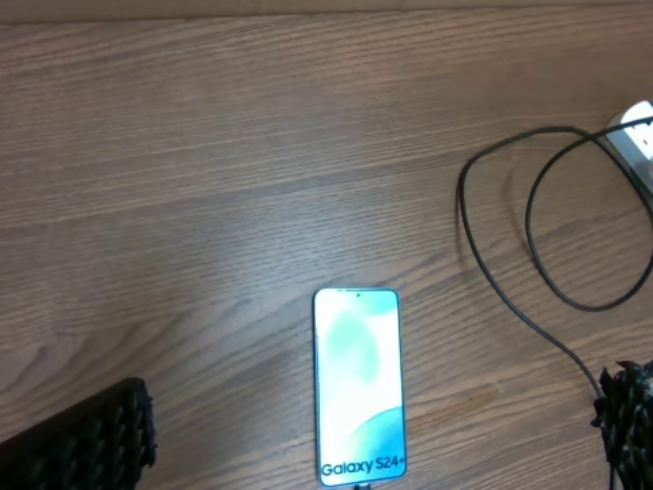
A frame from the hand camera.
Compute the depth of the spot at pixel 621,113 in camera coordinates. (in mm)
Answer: 494
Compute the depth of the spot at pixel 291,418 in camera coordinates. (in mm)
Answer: 362
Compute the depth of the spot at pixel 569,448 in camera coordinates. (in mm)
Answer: 406
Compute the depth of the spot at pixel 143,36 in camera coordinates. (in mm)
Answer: 394
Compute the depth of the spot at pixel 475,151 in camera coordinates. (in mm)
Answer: 443
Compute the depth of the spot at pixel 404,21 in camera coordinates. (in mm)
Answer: 453
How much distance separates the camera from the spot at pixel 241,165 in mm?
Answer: 391
